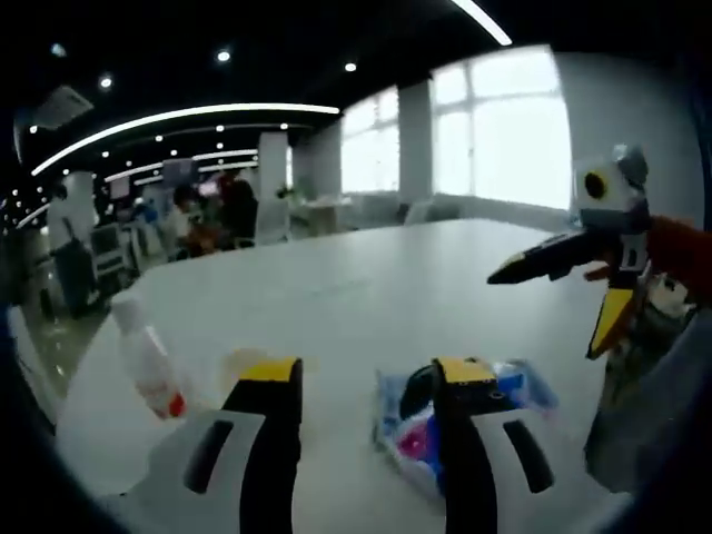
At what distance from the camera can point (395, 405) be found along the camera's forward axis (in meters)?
0.219

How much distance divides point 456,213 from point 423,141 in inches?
42.53

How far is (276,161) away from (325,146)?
126.1 centimetres

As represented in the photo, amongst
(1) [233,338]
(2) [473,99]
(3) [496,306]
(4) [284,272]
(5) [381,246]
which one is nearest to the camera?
(1) [233,338]

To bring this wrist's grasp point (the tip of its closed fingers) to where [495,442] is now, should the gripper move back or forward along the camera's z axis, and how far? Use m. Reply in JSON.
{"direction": "back", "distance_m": 0.081}

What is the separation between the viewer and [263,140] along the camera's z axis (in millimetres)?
4747

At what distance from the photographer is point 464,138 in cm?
236.9

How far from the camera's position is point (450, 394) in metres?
0.072

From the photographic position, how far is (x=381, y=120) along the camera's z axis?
11.199 ft

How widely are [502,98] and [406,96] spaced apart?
59.57 inches

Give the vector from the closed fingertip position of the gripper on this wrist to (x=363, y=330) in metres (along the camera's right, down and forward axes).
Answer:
(-0.001, 0.069, 0.267)

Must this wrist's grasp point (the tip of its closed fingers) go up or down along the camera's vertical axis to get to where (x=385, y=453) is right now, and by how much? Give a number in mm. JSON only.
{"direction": "down", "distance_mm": 137}

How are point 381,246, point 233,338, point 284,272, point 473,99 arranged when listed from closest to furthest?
point 233,338, point 284,272, point 381,246, point 473,99

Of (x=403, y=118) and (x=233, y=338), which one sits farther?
(x=403, y=118)

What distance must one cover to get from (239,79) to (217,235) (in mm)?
2617

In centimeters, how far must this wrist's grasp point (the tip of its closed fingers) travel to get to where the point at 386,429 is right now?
13.0

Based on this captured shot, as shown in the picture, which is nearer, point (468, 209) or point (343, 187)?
point (468, 209)

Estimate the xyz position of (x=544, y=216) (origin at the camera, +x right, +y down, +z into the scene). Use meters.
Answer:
(1.722, -0.431, 1.767)

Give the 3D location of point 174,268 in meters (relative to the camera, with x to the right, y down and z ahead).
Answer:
(-0.764, 0.030, 0.715)

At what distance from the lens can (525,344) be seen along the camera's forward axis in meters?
0.314

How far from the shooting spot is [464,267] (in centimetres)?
69.5

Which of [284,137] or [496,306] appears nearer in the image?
[496,306]

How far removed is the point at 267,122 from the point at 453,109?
155.07 inches

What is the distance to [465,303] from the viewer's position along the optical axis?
0.474 meters

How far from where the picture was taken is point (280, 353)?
328 millimetres

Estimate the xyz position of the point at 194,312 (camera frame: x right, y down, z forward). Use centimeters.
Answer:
(-38.9, 11.5, 42.4)

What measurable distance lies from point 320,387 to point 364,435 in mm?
91
